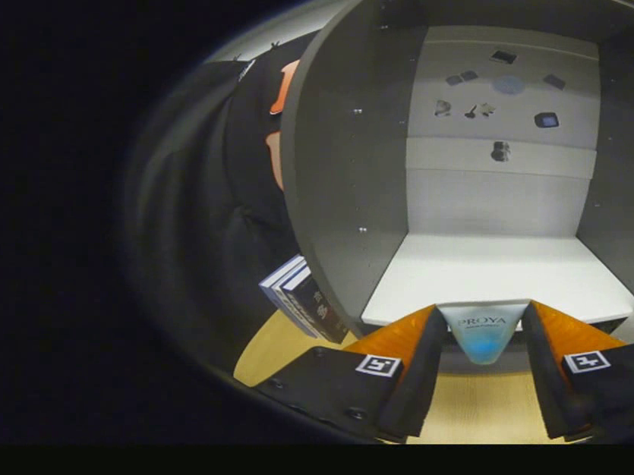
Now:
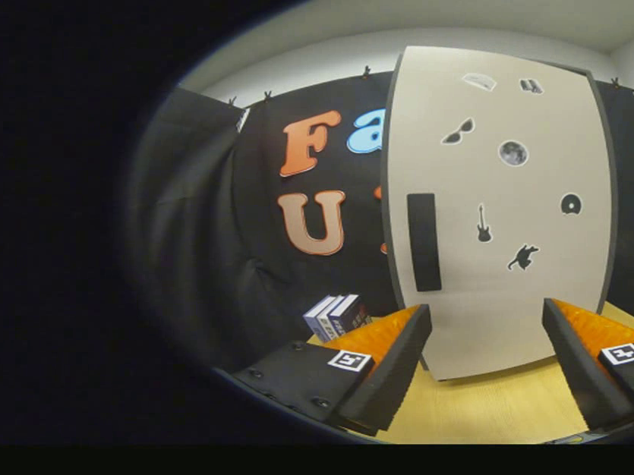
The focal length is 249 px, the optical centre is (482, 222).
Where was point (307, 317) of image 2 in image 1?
[262, 286]
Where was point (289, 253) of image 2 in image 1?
[276, 197]
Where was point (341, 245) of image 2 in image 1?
hidden
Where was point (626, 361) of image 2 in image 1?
on the gripper
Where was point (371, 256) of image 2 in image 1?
hidden
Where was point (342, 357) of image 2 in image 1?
on the gripper
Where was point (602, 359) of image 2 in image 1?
on the gripper
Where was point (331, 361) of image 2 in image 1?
on the gripper
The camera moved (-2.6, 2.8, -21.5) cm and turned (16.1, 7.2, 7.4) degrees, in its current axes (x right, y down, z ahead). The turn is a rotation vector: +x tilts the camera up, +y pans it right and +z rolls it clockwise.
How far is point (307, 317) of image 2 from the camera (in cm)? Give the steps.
Same point in image 1: (262, 286)
Lens distortion: too large to triangulate
Depth ≈ 42.5 cm
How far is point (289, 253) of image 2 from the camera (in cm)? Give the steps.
Same point in image 1: (276, 197)
Lens distortion: too large to triangulate
Depth ≈ 69.8 cm
